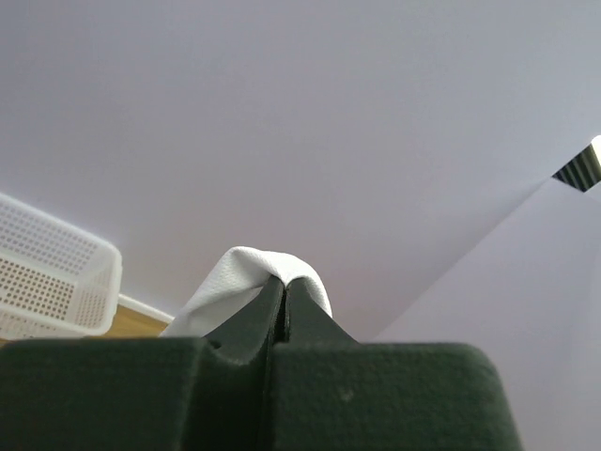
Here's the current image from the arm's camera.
1. Which object lies further away from the lens, pixel (278,233) or pixel (23,420)?
pixel (278,233)
2. In this picture, how far from the camera is pixel (524,135)? Report lengths in cm. Say it as you would aloud.
ninety-two centimetres
3. Let me know how far beyond pixel (30,315) pixel (279,134) sits along the viewing direction. Report lengths in cm. Say it as you would aloud.
twenty-two centimetres
4. For this image, determine the depth of pixel (428,312). Report lengths in cm. Say it as you would aloud.
one hundred eleven centimetres
5. How far into the scene is pixel (373,69), counting from the camera? Report lengths in cm. Say it as you would aloud.
seventy-four centimetres
6. how far is it pixel (279,134) to pixel (30,315)
Report lengths in cm. Say it as you would aloud.
fifty-four centimetres
